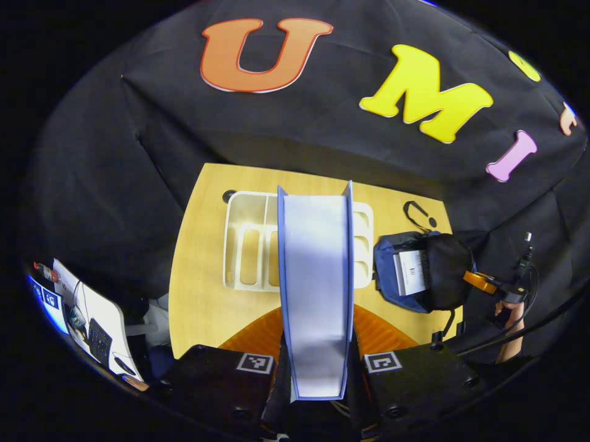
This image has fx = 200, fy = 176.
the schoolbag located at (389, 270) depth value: 539 mm.
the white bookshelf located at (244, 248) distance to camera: 560 mm.
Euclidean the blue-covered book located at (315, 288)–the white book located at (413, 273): 572 mm.
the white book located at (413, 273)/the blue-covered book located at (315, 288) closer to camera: The blue-covered book.
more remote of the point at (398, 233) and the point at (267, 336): The point at (398, 233).
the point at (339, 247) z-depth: 108 mm.
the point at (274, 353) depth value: 79 mm.
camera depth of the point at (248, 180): 678 mm.
